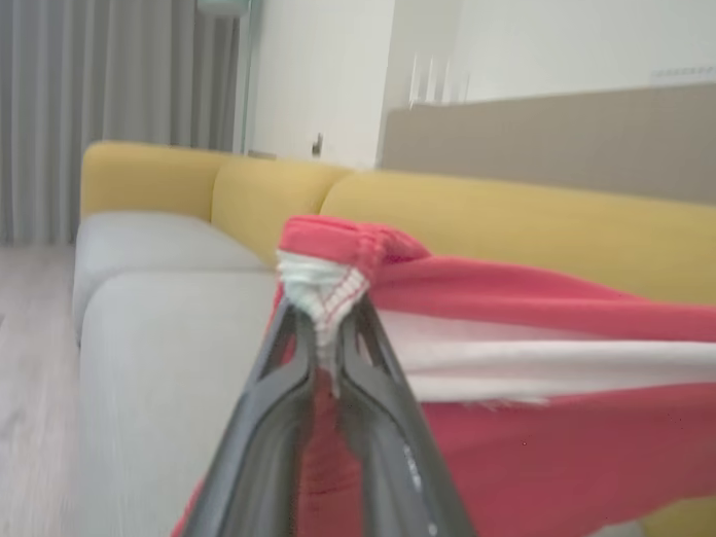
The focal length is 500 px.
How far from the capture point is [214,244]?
5.586 ft

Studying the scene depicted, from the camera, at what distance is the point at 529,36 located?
59.78 inches

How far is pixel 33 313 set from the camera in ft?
5.795

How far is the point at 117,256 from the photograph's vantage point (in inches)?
55.26

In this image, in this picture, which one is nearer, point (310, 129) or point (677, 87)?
point (677, 87)

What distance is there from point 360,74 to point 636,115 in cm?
108.0

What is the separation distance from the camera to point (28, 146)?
2.725 m

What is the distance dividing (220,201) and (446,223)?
155.6 cm

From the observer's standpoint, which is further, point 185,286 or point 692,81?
point 185,286

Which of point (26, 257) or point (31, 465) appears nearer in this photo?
point (31, 465)

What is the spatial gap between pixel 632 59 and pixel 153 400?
4.276 ft

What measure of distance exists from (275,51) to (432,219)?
197.6 centimetres

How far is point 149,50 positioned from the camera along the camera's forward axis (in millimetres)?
2936

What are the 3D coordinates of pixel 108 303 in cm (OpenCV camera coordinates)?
(-52.5, 7.5, 102.4)

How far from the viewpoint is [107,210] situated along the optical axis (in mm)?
2284

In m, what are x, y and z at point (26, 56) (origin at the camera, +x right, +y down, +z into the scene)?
(-1.844, -1.186, 2.626)

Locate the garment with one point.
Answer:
(588, 445)

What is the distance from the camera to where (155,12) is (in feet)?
9.537
